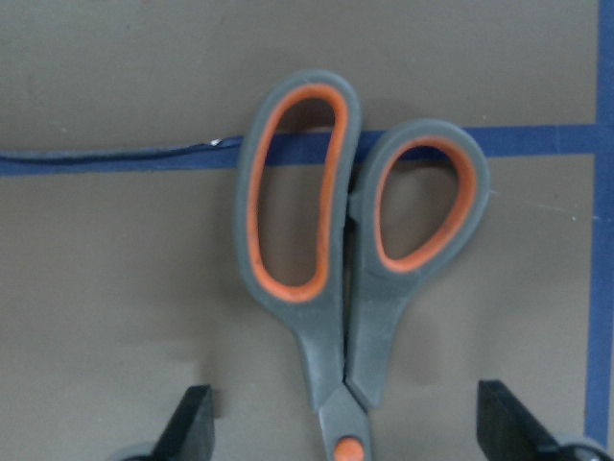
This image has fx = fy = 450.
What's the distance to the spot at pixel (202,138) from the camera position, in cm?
~13.8 cm.
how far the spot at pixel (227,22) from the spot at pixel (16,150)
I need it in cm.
~7.3 cm.
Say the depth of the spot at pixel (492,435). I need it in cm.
~13.4 cm.
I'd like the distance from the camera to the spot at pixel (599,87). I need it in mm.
~151 mm.
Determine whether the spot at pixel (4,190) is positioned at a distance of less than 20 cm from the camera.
Yep.
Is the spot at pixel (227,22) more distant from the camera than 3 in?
Yep.
